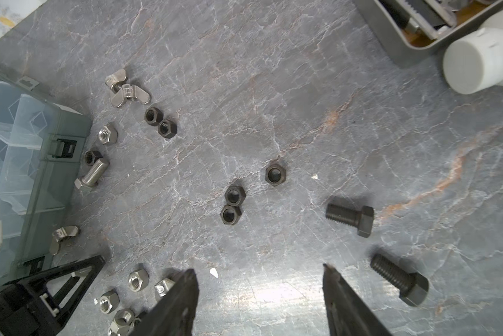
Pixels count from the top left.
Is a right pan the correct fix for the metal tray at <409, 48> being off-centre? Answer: Yes
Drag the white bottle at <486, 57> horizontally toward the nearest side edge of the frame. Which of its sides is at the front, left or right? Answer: Right
